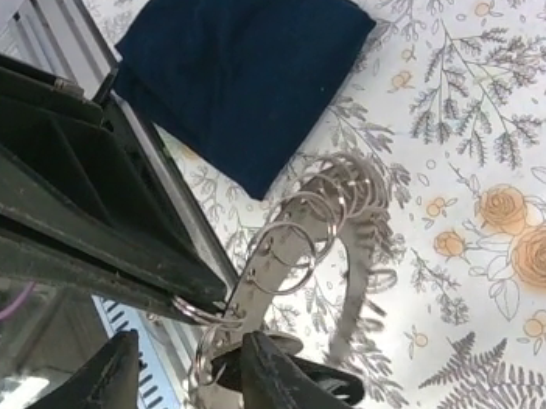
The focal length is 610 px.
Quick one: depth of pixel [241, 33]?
Depth: 49.5 centimeters.
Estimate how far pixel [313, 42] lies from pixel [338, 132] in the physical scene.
About 6.9 centimeters apart.
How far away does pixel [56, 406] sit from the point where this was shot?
The camera is 8.8 centimeters from pixel [56, 406].
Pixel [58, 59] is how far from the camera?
Maybe 65.6 centimeters.
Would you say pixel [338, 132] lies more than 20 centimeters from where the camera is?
Yes.
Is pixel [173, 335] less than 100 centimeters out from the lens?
Yes.
